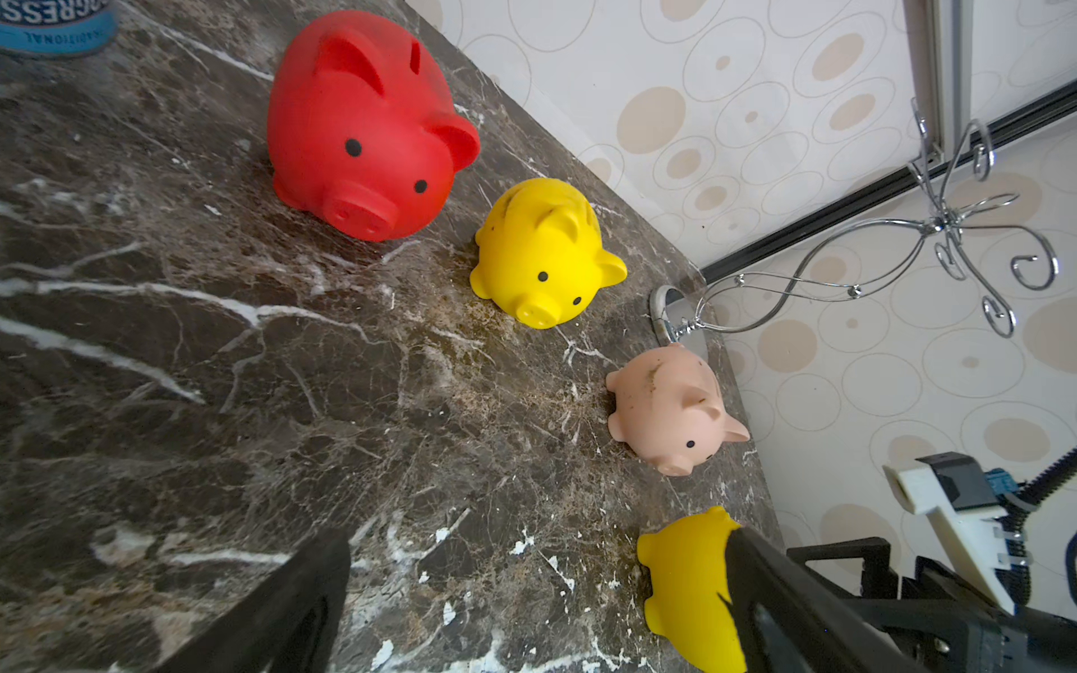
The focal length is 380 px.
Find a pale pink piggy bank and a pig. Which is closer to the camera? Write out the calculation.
Pale pink piggy bank: pixel (671, 419), depth: about 34.4 cm
Pig: pixel (544, 270), depth: about 27.0 cm
Depths: 27.0 < 34.4
Closer: pig
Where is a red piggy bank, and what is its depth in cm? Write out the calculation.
Pixel: (372, 143)
Opposite edges: (324, 219), (414, 37)
Apparent span = sqrt((414 - 324)^2 + (219 - 37)^2) = 203 px
Actual span: about 10.6 cm
Distance = focal length * actual span / apparent span = 380 * 10.6 / 203 = 19.8 cm
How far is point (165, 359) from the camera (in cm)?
16.9
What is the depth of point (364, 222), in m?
0.206
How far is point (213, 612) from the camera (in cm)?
15.4
